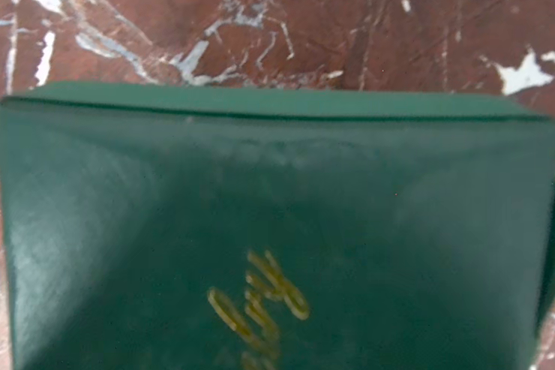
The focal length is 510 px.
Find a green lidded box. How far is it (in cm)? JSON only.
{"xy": [253, 174], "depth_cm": 7.4}
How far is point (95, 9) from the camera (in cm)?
13.7
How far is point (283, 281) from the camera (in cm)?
7.5
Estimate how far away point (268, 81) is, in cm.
13.4
